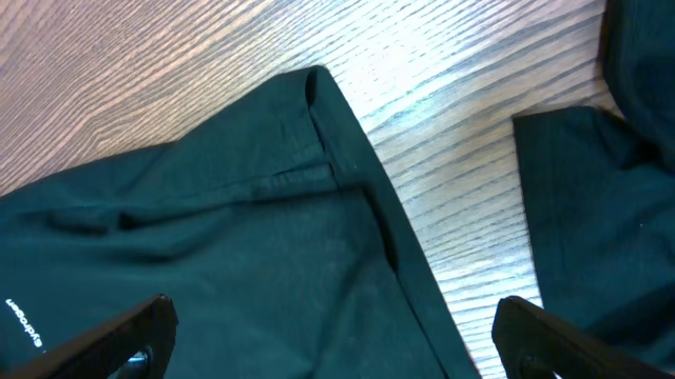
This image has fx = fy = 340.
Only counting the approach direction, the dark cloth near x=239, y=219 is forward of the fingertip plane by 0.16 m.
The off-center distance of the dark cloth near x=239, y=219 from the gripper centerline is 0.07 m left.
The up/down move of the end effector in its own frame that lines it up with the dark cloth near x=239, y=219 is 0.06 m down.
